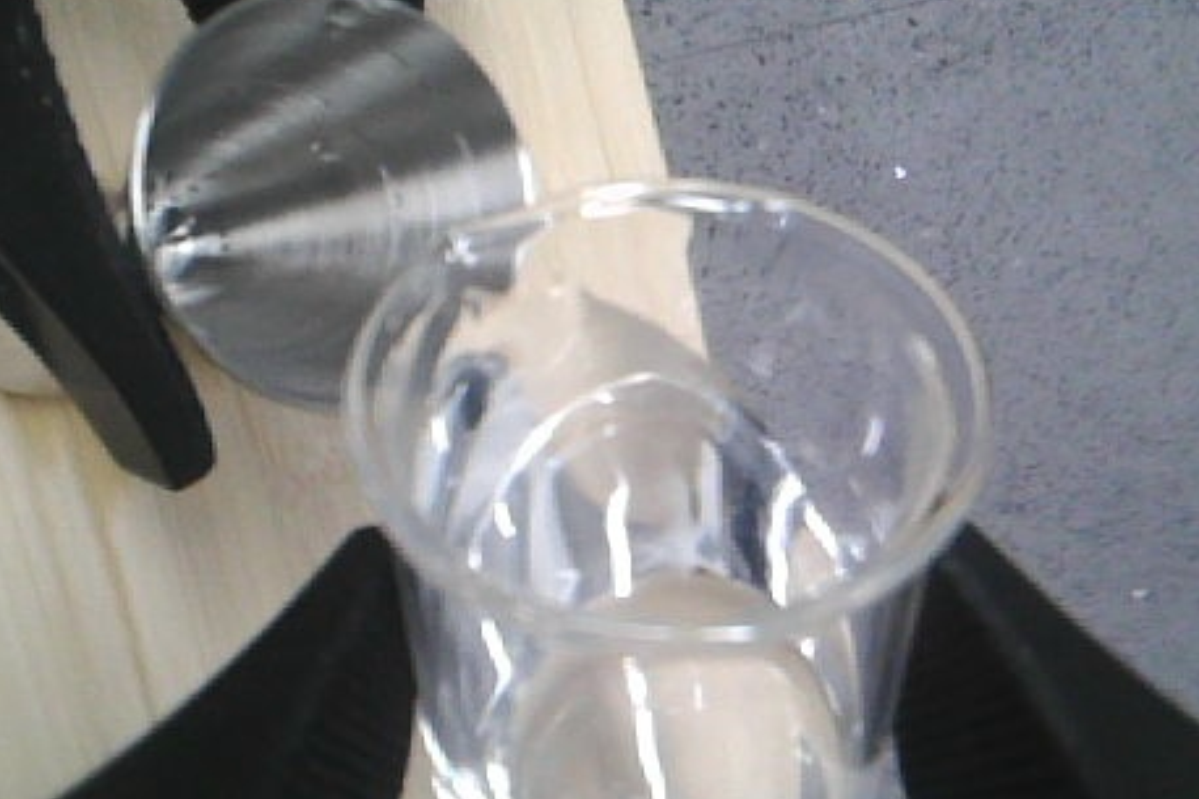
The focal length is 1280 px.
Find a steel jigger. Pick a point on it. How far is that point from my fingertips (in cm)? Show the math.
Where the fingertips would meet: pixel (678, 617), depth ≈ 11.7 cm
Steel jigger: pixel (320, 132), depth ≈ 14.7 cm
Ahead = object depth - fingertip depth = 14.7 - 11.7 = 3.0 cm
Right of the fingertips ≈ -4.1 cm
Down from the fingertips ≈ -4.7 cm
Distance = sqrt(ahead^2 + right^2 + down^2) = sqrt(3.0^2 + (-4.1)^2 + (-4.7)^2) = 6.9 cm
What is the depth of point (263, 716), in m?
0.082
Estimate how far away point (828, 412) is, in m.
0.134
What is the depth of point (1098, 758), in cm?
7.7
